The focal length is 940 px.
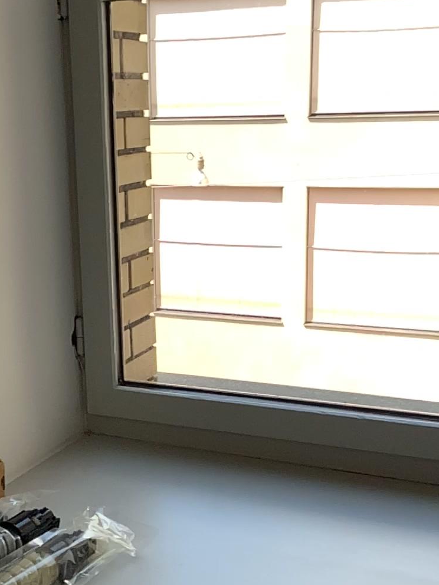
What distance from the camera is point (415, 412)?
5.27 ft

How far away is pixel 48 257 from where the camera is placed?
165 centimetres

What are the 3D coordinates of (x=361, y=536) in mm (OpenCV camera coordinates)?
(207, 355, 1380)

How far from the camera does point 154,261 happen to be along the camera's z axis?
6.77 ft

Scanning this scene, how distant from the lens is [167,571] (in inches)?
49.5

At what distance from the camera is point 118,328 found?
179cm

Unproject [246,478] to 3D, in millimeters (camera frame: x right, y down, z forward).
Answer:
(46, 314, 1587)

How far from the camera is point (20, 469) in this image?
159 cm

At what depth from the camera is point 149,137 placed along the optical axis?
300 centimetres

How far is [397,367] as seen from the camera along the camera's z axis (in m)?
2.14

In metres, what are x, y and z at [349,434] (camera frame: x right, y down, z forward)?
(0.21, 0.24, 1.58)

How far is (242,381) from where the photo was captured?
2.09 metres
